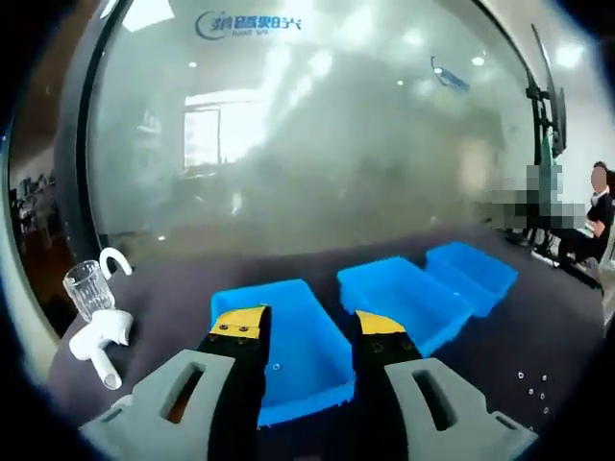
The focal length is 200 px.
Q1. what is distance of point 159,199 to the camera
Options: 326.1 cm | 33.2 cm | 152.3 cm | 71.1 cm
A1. 33.2 cm

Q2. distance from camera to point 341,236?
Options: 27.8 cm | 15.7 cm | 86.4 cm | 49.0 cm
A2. 49.0 cm

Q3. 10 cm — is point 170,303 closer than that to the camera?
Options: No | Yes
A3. No

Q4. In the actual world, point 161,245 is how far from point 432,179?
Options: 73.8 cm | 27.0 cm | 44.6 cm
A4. 73.8 cm

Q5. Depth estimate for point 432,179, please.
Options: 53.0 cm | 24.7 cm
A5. 53.0 cm

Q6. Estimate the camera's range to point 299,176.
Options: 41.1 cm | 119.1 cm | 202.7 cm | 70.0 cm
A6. 41.1 cm

